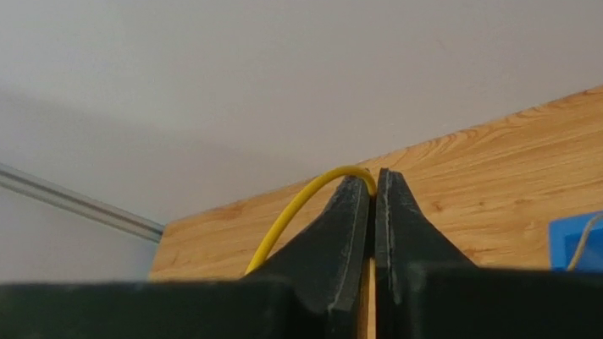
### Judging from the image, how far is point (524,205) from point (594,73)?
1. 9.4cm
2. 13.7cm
2

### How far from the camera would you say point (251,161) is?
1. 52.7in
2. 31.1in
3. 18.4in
2

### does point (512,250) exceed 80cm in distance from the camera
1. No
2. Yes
1

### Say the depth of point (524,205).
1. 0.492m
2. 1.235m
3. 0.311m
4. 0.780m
1

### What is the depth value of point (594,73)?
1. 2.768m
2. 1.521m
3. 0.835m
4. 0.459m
4

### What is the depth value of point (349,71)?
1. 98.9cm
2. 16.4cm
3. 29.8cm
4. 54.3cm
4

